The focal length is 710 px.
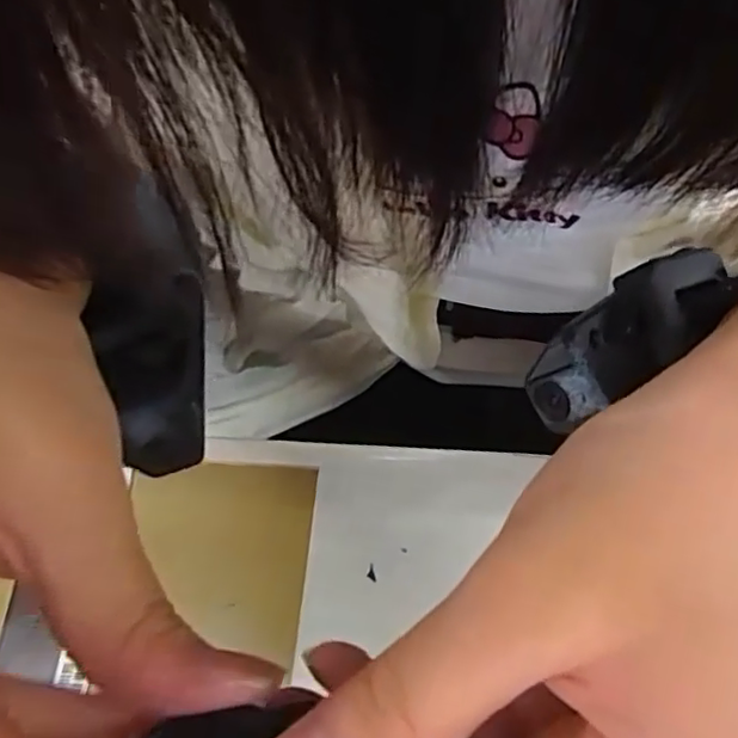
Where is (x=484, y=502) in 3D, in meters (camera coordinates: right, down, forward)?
(0.042, 0.049, 0.246)

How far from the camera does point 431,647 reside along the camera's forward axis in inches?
3.63

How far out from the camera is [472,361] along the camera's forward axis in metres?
0.310

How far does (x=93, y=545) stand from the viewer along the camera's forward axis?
0.120 metres

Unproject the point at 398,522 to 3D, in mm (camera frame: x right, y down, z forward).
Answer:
(12, 57, 252)

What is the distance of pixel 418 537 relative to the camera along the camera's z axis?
0.248m

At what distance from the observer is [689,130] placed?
0.626 feet

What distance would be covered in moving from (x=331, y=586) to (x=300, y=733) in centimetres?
15.2

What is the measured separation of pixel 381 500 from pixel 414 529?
16 mm

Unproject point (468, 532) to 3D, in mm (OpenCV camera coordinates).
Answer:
(37, 59, 245)

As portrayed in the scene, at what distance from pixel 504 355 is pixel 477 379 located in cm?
1.7

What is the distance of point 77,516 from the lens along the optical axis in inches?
4.75

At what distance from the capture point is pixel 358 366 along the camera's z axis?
0.332m

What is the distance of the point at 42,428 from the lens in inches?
4.84

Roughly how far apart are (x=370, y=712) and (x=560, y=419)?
11.3 centimetres

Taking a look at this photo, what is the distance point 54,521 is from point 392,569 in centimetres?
14.9

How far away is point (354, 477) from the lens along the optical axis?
0.853 ft
